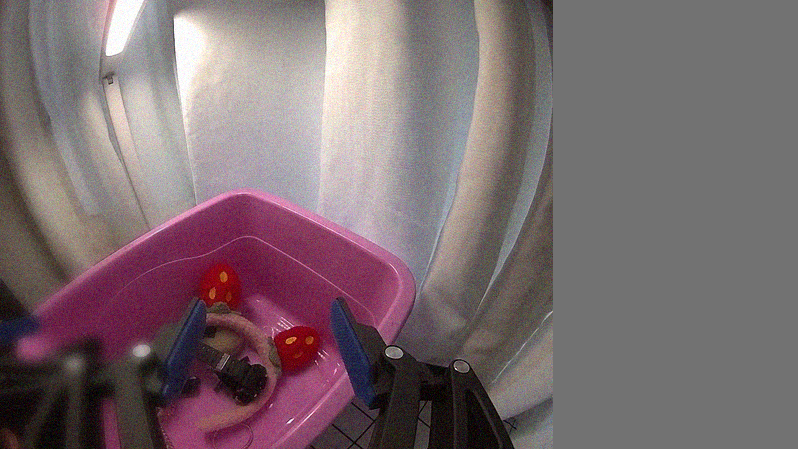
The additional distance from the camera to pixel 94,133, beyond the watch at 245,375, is 10.6 cm.
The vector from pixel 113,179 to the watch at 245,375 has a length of 42.9 cm.
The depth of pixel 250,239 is 33.9 cm.
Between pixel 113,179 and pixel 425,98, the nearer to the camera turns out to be pixel 425,98.
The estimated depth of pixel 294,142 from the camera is 31.4 cm.
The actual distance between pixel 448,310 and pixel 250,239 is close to 25.9 cm.
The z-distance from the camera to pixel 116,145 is 38.3 cm.
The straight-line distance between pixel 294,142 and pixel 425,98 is 20.9 cm.
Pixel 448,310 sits 17.2 cm from the camera.
